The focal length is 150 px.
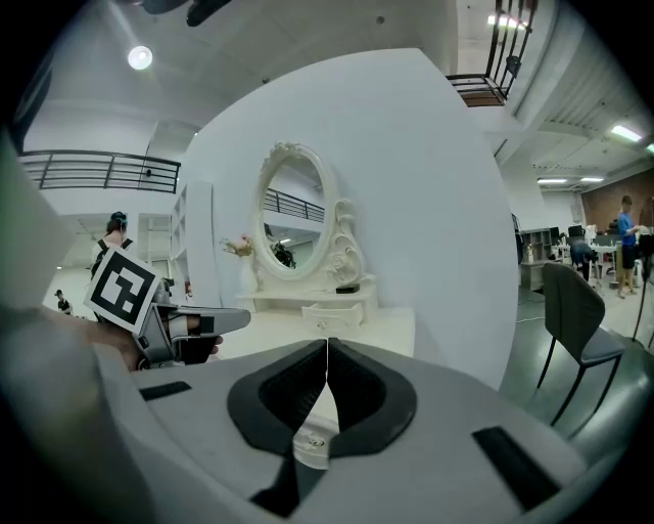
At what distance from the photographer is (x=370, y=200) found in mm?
561

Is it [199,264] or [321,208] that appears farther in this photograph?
[199,264]

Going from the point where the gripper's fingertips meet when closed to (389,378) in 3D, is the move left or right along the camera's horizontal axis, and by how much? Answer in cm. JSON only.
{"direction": "right", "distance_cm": 3.5}

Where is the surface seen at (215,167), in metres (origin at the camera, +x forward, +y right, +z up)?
(1.244, -1.163, 0.978)

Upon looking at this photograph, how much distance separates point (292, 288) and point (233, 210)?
0.823 metres

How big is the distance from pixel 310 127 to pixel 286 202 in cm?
43.1

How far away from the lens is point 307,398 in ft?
0.252

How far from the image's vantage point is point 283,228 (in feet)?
2.659

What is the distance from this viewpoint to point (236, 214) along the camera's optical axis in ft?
3.330

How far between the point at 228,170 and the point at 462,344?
73.32 inches

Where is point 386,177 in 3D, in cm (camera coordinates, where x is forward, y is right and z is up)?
(52.4, 22.5, 32.0)

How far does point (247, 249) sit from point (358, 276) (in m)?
0.605

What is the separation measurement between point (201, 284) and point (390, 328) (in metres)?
1.447

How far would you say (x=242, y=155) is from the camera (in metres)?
0.978

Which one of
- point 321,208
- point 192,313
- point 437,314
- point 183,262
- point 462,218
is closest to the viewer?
point 192,313

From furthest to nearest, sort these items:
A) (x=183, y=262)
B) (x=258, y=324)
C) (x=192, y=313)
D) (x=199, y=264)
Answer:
(x=183, y=262)
(x=199, y=264)
(x=258, y=324)
(x=192, y=313)

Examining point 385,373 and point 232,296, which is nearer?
point 385,373

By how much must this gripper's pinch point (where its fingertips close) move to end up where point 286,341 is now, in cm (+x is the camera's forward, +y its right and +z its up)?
(27.7, -10.3, -16.1)

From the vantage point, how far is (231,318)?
0.172 metres

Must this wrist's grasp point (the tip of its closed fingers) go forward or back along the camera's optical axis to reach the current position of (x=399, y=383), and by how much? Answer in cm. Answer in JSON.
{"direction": "back", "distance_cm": 5.4}

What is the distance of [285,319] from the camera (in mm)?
572

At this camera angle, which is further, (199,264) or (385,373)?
(199,264)

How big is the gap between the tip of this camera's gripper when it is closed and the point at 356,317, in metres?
0.280

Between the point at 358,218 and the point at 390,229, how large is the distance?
135mm

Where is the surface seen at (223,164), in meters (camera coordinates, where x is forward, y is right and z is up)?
(1.147, -0.978, 0.916)

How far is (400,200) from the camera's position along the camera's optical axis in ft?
1.672

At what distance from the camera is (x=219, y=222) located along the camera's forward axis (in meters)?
1.170
